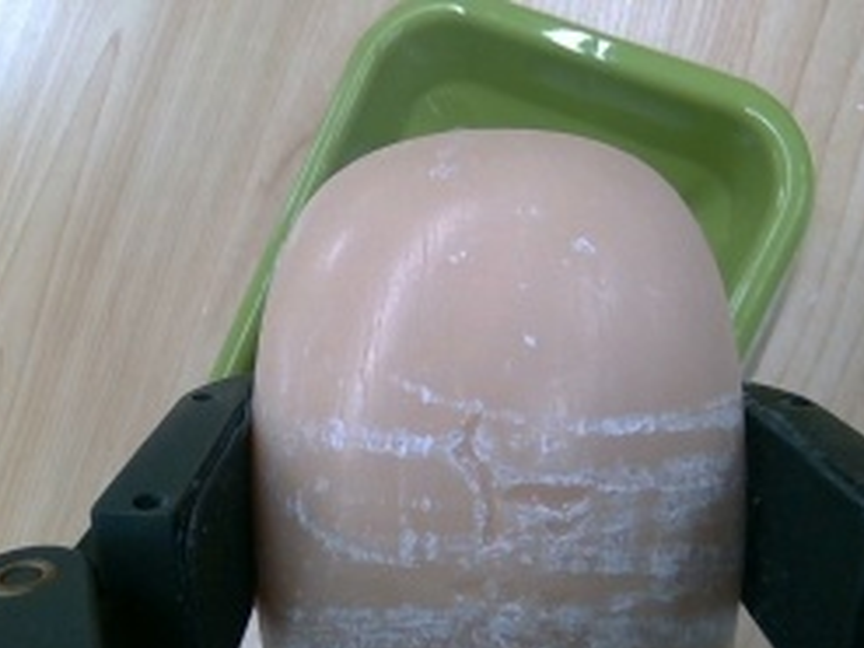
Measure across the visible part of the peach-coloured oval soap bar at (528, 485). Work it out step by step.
True size ≈ 4.7 cm
Edge pixels: (260, 485), (739, 485)
Size in pixels = 739 - 260 = 479 px
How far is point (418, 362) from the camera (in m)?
0.07
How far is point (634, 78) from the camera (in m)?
0.14
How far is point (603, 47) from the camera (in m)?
0.14
